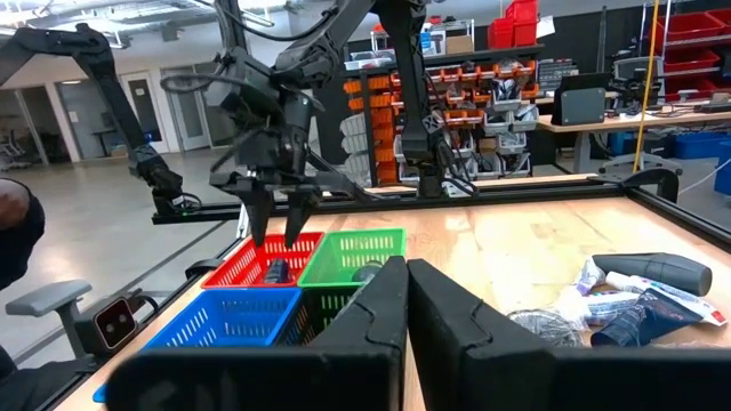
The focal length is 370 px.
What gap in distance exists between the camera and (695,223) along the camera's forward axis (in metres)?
0.533

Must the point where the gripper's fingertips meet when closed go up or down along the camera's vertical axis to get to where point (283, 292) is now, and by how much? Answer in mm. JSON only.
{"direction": "down", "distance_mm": 72}

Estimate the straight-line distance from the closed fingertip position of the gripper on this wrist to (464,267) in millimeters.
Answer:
424

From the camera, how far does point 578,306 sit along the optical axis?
1.218 ft

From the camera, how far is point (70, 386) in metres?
0.363

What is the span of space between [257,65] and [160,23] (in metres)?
4.724

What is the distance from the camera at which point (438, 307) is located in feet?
0.234

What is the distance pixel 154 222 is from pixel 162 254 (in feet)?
7.386

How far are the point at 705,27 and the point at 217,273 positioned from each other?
16.101 ft

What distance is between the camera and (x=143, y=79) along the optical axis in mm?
4272

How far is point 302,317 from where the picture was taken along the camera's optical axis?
36.7cm

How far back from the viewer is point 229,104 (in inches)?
16.42

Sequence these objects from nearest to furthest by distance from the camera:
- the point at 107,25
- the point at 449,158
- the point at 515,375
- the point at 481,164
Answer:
1. the point at 515,375
2. the point at 449,158
3. the point at 481,164
4. the point at 107,25

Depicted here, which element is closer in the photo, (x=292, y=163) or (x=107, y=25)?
(x=292, y=163)

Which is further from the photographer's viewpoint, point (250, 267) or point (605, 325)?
point (250, 267)

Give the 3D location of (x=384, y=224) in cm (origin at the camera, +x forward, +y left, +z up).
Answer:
(70.0, -3.0, -3.4)

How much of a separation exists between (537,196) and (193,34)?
15.325 feet

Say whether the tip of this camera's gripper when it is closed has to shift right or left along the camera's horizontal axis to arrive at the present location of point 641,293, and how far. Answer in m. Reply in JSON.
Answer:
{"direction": "right", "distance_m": 0.265}

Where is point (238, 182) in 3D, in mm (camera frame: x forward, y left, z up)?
(461, 163, 30)

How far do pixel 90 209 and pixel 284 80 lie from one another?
15.621ft

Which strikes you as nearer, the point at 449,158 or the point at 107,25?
the point at 449,158

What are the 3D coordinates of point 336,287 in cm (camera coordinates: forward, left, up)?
(38.0, 3.3, -8.3)

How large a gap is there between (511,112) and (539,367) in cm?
230.7

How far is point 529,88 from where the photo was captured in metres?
2.116

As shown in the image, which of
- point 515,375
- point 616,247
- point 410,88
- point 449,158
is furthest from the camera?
point 449,158

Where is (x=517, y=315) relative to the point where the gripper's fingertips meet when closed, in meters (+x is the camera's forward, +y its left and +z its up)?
(0.265, -0.142, -0.093)

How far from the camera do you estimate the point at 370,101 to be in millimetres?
2663
